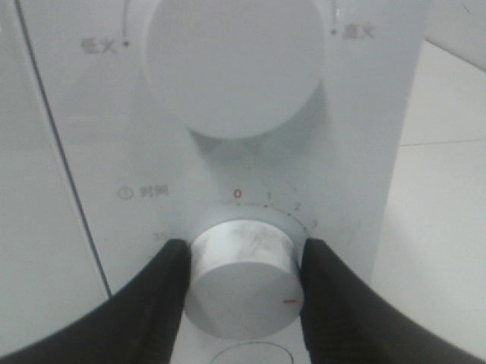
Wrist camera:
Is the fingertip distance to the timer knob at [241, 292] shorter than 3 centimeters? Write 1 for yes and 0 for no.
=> 1
